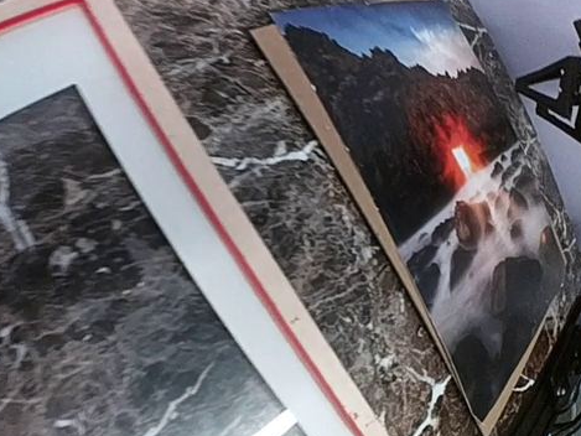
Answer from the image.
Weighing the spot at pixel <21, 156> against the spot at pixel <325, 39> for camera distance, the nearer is the spot at pixel <21, 156>.
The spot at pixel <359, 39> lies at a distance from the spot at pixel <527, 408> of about 16.5 inches.
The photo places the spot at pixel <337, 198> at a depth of 11.8 inches.
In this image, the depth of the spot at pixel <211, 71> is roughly 10.6 inches.
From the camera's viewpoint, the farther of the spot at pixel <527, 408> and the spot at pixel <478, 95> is the spot at pixel <478, 95>.
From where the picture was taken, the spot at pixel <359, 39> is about 14.0 inches away.
